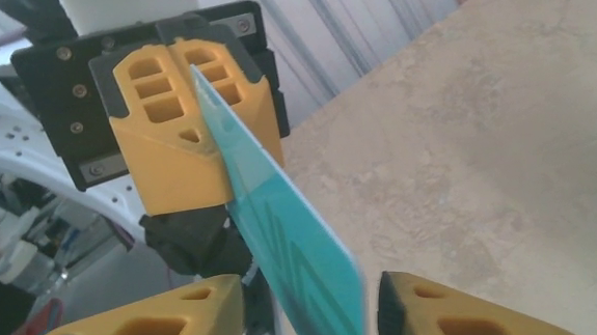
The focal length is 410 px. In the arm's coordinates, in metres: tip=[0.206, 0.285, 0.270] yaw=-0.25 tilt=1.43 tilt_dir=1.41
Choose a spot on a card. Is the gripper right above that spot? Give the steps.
Card: at (292, 241)
Where the gripper would land: (313, 292)
Gap right in the picture ≈ 0.008 m, after correcting for the viewing angle (in raw pixels, the point is left of the landing spot)
Gap up in the picture ≈ -0.003 m
Picture right, in the arm's axes = (cos(yaw), sin(yaw)) = (cos(-0.25), sin(-0.25)) = (0.969, -0.247)
Picture up, in the arm's axes = (-sin(yaw), cos(yaw)) = (0.247, 0.969)
Move = gap right × picture right + gap up × picture up = 0.008 × (0.969, -0.247) + (-0.003) × (0.247, 0.969) = (0.007, -0.005) m
New position = tip + move = (0.206, 0.285) + (0.007, -0.005) = (0.213, 0.280) m
Length of the move = √(0.007² + (-0.005)²) = 0.009 m
Lined up (within 0.02 m)? 0.009 < 0.02, so yes
